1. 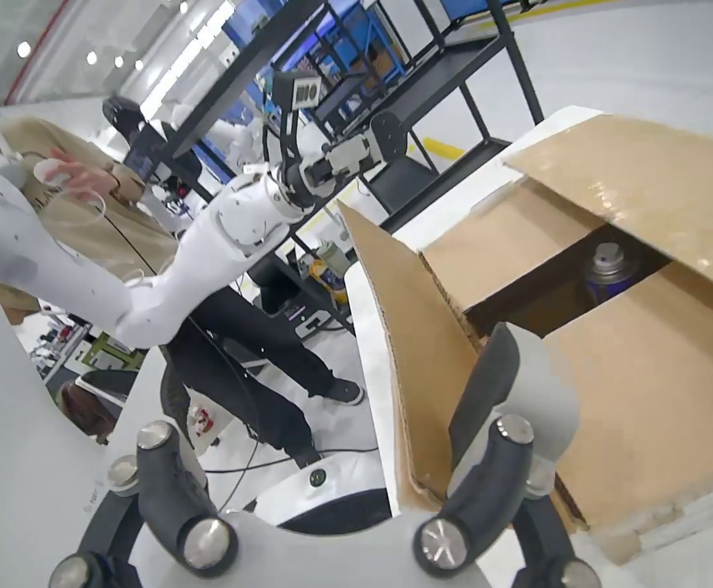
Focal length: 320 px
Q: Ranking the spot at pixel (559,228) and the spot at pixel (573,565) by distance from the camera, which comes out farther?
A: The spot at pixel (559,228)
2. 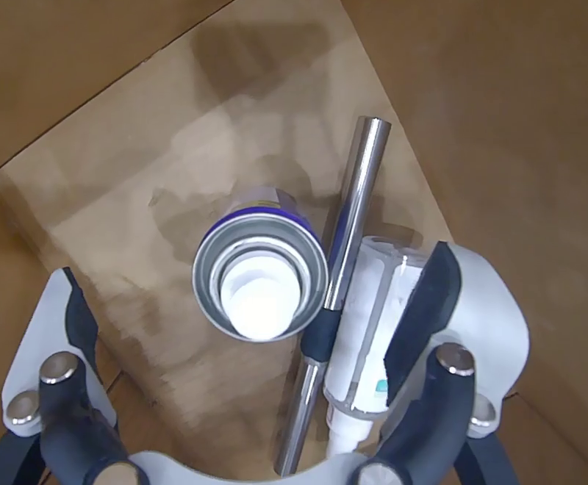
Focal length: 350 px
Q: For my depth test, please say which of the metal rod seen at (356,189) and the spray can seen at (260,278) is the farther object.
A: The metal rod
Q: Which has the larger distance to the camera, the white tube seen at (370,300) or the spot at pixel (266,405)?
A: The spot at pixel (266,405)
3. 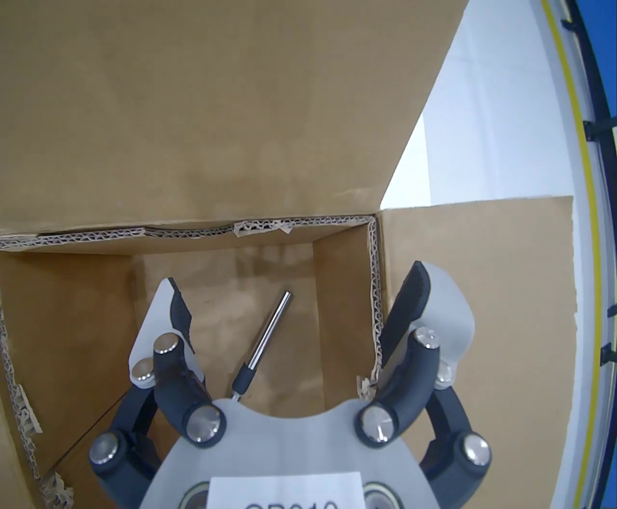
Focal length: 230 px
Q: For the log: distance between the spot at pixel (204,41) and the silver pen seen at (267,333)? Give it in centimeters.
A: 27.0 cm
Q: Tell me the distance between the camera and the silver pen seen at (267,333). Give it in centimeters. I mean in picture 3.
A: 28.3 cm
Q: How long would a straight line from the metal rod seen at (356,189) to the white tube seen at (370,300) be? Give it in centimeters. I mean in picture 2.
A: 5.7 cm
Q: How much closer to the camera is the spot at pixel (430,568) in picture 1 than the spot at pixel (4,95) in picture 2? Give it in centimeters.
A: 7.6 cm
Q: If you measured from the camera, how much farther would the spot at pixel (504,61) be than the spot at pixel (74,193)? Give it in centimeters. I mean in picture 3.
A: 100.8 cm
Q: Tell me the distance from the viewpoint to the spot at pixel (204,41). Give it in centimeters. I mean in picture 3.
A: 6.5 cm
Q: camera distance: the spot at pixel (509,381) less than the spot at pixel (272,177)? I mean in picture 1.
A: Yes
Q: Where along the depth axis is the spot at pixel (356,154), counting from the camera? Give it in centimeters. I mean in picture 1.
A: 41.6 cm
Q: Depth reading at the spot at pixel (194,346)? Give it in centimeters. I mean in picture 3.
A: 28.2 cm
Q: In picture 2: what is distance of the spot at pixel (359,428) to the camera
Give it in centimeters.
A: 20.5 cm
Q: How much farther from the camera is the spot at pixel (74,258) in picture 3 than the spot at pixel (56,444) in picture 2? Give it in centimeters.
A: 11.3 cm
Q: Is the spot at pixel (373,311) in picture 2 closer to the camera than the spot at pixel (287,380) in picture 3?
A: Yes
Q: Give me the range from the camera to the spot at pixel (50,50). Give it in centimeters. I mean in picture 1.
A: 356.6 cm
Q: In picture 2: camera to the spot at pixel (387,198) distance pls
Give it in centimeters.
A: 20.5 cm
